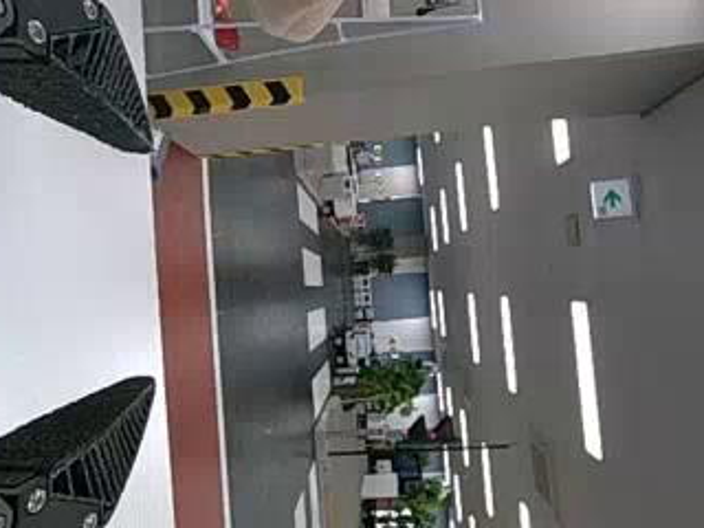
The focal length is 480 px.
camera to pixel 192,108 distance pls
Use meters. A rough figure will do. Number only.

2.24

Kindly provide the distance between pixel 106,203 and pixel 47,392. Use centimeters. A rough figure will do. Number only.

21

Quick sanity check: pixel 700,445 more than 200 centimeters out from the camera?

Yes.

